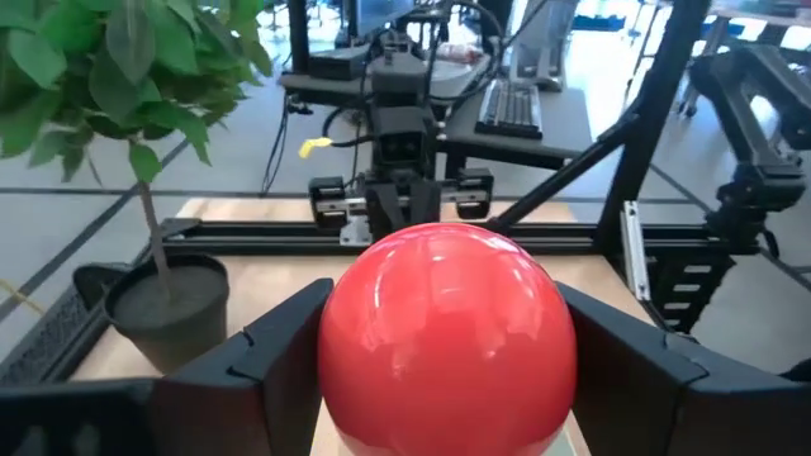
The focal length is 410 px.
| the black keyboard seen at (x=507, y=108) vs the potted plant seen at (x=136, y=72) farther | black keyboard |
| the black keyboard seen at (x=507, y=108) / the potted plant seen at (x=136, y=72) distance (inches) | 37.3 |
